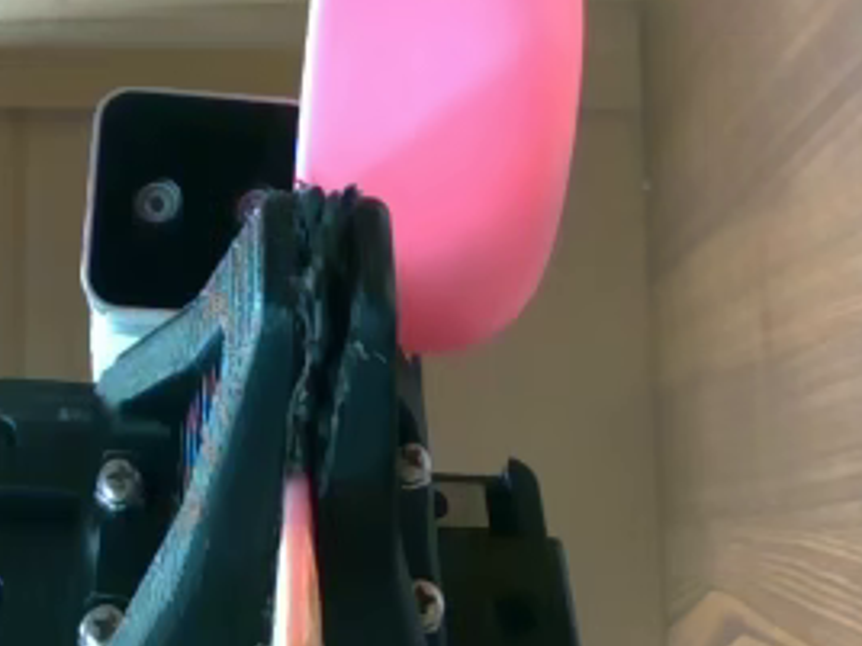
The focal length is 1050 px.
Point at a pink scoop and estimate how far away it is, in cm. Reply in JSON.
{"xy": [445, 40], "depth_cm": 12.3}
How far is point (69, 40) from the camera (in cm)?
104.6
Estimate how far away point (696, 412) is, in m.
0.849
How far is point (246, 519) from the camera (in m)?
0.100
